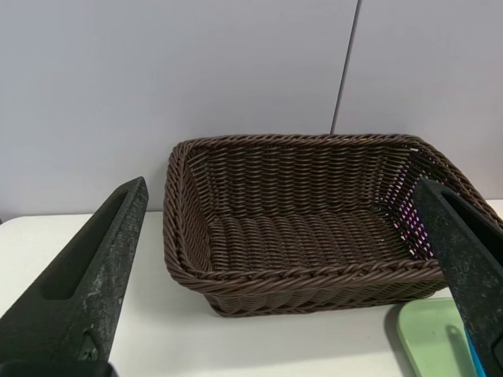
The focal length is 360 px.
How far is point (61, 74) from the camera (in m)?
0.349
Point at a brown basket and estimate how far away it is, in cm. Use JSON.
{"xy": [294, 236], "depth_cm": 42.1}
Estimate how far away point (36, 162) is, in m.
0.407
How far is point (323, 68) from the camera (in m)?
0.371
